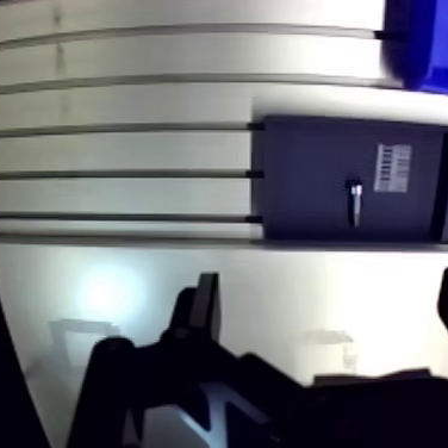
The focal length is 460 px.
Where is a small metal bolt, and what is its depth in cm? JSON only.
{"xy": [353, 200], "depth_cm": 46.5}
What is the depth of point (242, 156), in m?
0.463
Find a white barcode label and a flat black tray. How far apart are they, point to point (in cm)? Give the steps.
White barcode label: at (391, 167), depth: about 45.8 cm
Flat black tray: at (303, 179), depth: about 46.6 cm
Offset in the image plane: about 9.3 cm
Depth offset = 46.6 - 45.8 = 0.8 cm
Distance = sqrt(offset in the image plane^2 + depth offset^2) = sqrt(9.3^2 + 0.8^2) = 9.3 cm
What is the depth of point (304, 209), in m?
0.478
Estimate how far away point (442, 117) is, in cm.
44.1
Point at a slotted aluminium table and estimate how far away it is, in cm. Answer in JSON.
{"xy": [106, 143], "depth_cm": 45.9}
